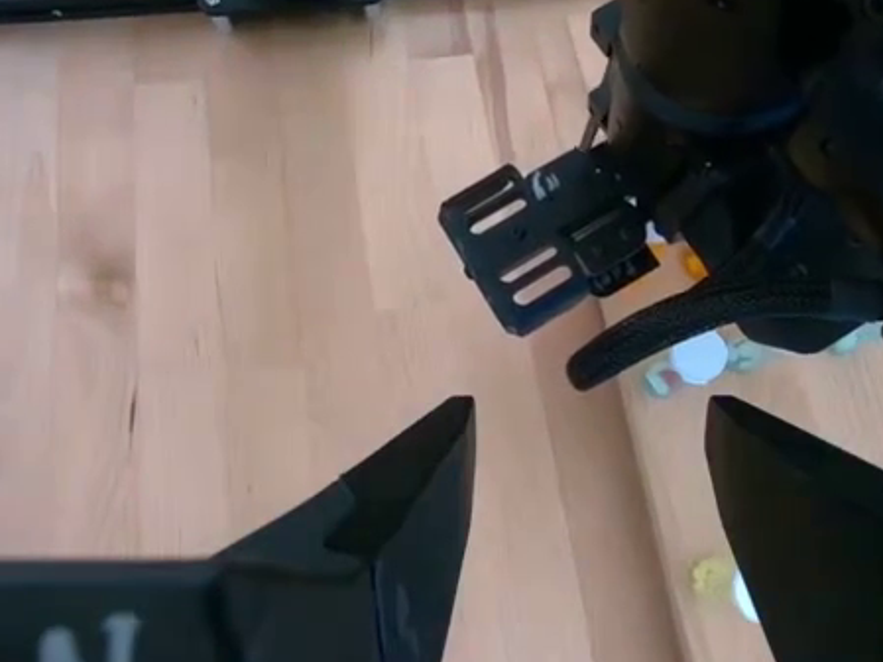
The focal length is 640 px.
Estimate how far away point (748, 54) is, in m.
0.140
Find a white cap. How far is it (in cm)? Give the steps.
Position in the image: (699, 354)
Edges: (674, 370), (727, 350)
Size in the image = √((727 - 674)² + (370 - 350)²) = 57 px
Actual size ≈ 2.9 cm
Distance = focal length × actual size / size in the image = 640 × 2.9 / 57 = 32.6 cm
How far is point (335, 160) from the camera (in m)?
0.431
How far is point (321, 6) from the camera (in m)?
0.446
